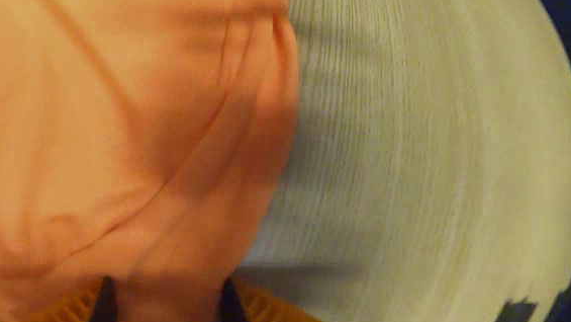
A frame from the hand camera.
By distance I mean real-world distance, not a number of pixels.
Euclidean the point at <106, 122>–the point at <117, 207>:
46 mm.
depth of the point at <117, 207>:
128 mm.
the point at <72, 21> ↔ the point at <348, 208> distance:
186 mm.
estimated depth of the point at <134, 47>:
143 mm.
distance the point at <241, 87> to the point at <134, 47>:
60 mm.
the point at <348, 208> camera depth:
162 mm.
